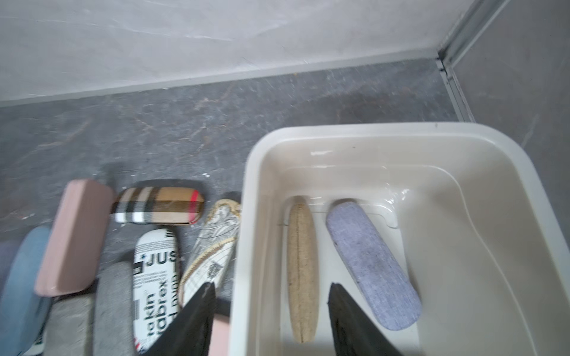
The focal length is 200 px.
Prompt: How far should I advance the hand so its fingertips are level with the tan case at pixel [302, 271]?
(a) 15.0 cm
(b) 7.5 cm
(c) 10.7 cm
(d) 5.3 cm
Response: c

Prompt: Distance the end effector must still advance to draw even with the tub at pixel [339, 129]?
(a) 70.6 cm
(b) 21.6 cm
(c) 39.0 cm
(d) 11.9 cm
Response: d

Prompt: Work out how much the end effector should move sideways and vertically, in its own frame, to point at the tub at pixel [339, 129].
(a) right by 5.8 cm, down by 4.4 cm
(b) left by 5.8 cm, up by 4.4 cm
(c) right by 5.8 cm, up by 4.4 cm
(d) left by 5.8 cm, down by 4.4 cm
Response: c

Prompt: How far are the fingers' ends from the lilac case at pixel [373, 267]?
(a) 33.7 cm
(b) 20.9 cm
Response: b

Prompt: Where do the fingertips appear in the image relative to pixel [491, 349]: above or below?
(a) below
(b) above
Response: b

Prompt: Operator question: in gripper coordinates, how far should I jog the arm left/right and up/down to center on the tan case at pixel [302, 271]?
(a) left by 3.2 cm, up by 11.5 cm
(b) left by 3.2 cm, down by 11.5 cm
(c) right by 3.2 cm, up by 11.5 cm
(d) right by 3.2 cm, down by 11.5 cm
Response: d

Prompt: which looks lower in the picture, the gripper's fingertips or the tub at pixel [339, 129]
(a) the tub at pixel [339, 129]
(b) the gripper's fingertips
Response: b

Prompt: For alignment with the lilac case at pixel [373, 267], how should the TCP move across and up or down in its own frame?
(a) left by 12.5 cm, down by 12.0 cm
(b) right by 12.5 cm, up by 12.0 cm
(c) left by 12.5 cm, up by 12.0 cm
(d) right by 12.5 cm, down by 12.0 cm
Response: d

